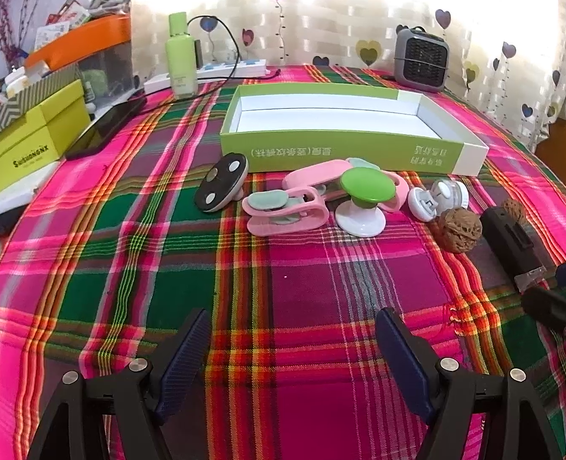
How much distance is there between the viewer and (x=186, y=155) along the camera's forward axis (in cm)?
22.7

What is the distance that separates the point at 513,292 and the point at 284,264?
0.153 m

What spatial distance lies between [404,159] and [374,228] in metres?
0.082

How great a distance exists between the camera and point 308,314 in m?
0.120

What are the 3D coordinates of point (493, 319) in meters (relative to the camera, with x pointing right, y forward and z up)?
(0.120, 0.107, -0.049)

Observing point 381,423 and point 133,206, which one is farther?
point 133,206

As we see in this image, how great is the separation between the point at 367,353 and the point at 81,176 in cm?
31.0

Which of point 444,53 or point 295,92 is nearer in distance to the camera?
point 295,92

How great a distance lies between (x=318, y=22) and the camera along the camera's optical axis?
47.3 cm

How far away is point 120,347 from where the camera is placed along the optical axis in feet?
0.346

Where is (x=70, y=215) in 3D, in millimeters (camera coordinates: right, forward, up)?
(-194, 179, 16)

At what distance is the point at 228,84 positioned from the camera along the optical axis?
0.407m

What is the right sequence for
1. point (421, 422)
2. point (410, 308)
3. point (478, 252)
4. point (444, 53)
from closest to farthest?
point (421, 422)
point (410, 308)
point (478, 252)
point (444, 53)

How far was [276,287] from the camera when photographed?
5.15 inches

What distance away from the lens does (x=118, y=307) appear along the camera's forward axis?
4.79 inches

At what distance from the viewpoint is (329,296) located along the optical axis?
127mm

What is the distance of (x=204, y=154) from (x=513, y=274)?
10.44 inches
